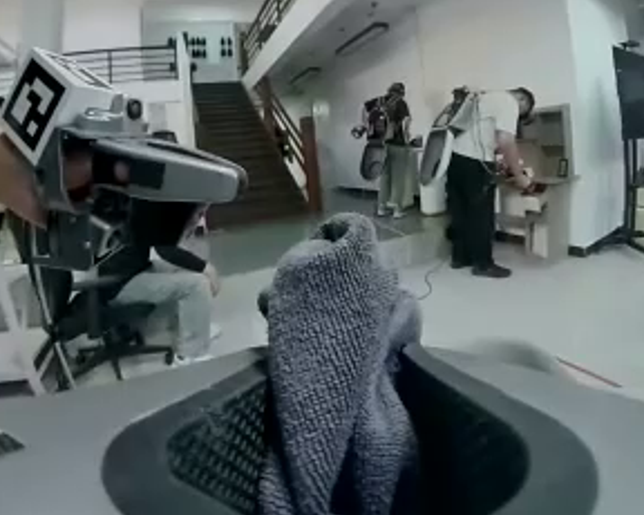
<question>Please estimate how far the spot at x=620, y=247 lies from the spot at x=48, y=191. Answer in centimeters.</question>
<answer>387 cm.</answer>
<question>What distance is the spot at x=405, y=36 from the camera at in centimeters?</question>
<answer>378 cm.</answer>
<question>Does the spot at x=48, y=191 or the spot at x=571, y=1 sit farther from the camera?</question>
<answer>The spot at x=571, y=1.</answer>
<question>In three-dimensional space, how far apart are the spot at x=571, y=1 and the spot at x=508, y=294 in centimeters?</question>
<answer>260 cm.</answer>
